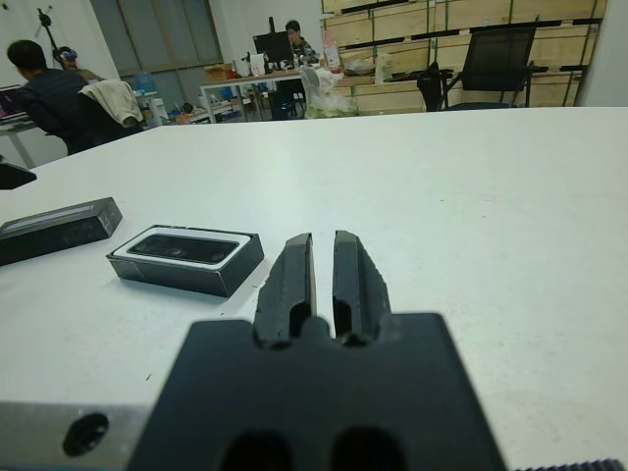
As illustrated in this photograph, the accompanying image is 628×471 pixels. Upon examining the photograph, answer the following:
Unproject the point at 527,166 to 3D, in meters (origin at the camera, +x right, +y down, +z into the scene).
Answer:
(0.220, -0.093, 0.315)

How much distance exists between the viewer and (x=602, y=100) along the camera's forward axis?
1.985 meters

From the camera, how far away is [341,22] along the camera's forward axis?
9.026 feet

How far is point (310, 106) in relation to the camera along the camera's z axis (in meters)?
2.608

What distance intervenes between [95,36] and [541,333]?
16.244 ft

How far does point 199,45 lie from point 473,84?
14.389ft

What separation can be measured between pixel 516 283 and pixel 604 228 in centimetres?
10.2

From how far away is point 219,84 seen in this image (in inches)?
137.39

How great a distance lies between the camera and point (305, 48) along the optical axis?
349.3 centimetres

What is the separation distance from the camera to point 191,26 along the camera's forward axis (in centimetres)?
437.6

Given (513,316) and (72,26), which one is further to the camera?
(72,26)

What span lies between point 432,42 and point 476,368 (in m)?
3.027

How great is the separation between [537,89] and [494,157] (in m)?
2.645

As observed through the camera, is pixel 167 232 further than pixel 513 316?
Yes

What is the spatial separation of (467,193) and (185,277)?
0.257m

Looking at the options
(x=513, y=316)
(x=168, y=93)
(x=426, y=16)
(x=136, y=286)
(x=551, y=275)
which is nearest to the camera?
(x=513, y=316)

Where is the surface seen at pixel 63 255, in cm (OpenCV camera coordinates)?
(-25.0, 0.4, 27.5)

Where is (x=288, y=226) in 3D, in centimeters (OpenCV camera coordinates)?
(-3.3, -2.4, 27.1)

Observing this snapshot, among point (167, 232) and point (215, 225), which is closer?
point (167, 232)

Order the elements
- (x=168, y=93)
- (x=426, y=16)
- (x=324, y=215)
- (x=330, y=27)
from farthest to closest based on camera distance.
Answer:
(x=168, y=93), (x=330, y=27), (x=426, y=16), (x=324, y=215)

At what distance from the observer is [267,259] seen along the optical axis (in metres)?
0.229

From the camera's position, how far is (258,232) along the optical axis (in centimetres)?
26.9

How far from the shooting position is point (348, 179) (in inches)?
13.81
